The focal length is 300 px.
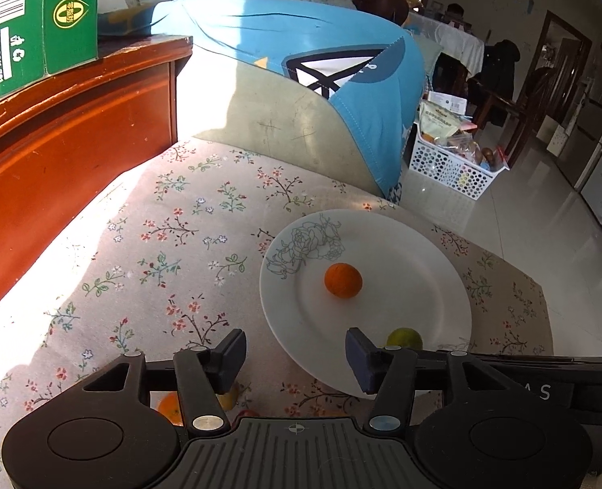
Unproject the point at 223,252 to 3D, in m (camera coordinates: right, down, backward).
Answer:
(-0.074, 0.008, -0.282)

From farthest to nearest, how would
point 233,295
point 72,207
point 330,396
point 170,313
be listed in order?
point 72,207
point 233,295
point 170,313
point 330,396

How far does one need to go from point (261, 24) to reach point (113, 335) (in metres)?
0.362

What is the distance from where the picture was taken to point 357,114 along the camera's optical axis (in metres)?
0.319

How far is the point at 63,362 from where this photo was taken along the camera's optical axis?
0.174 meters

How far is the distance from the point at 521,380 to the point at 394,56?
1.028ft

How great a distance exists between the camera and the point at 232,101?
367 mm

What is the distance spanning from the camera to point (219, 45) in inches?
12.54

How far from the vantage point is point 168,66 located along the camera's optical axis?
33.0 cm

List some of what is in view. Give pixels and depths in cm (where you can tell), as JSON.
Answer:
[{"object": "green box", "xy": [34, 32]}, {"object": "white basket", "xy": [454, 169], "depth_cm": 110.7}, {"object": "white plate", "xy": [418, 290], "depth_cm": 28.3}, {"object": "green fruit", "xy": [403, 338]}, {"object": "small orange", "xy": [342, 281], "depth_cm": 25.5}, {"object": "wooden cabinet", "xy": [75, 136], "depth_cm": 24.1}]

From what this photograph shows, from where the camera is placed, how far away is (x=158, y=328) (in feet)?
0.715

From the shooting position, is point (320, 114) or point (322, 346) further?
point (320, 114)

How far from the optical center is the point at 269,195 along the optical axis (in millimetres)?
347

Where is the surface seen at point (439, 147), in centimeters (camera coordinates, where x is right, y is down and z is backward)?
(55.0, -39.5, -107.0)

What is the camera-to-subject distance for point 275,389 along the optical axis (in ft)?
0.661

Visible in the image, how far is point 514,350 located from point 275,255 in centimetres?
27.5

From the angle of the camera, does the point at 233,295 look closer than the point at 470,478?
No

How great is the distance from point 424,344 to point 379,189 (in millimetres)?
214
